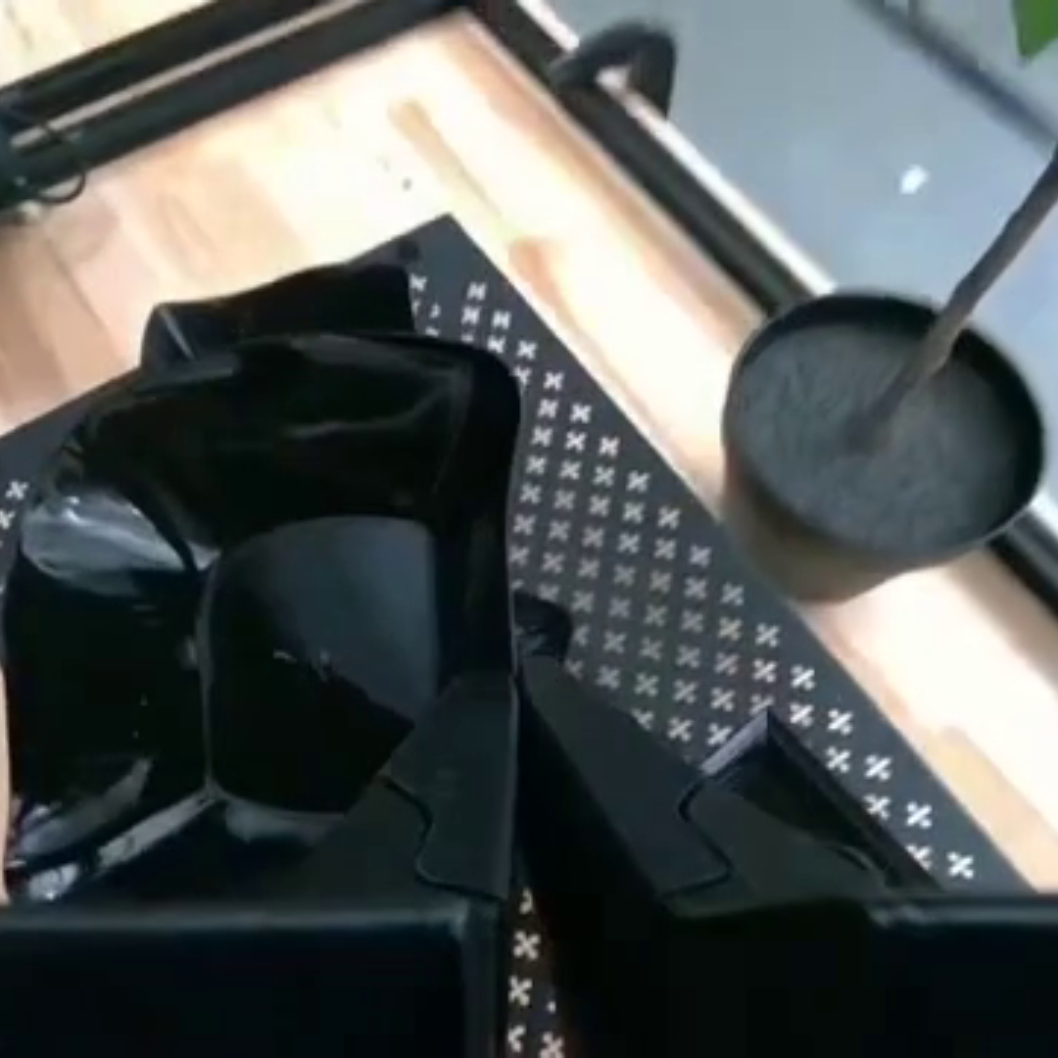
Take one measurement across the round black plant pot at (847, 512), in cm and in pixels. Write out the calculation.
Physical span ≈ 12.7 cm
Edge pixels: (726, 488), (1020, 376)
Span in the image = √((1020 - 726)² + (488 - 376)²) = 315 px
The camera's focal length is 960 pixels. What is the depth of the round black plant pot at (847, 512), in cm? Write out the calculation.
Depth = focal length × physical span / span in the image = 960 × 12.7 / 315 = 38.7 cm
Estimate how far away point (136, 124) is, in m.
0.579
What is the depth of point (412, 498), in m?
0.155
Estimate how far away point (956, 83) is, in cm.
178.7
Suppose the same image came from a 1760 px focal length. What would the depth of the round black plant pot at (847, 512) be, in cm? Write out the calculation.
Depth = focal length × physical span / span in the image = 1760 × 12.7 / 315 = 71.0 cm
